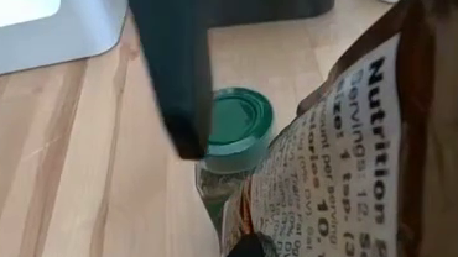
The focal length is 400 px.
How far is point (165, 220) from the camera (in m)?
0.290
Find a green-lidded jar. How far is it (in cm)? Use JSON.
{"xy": [243, 115], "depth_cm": 18.7}
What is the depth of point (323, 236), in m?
0.071
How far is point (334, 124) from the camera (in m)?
0.070
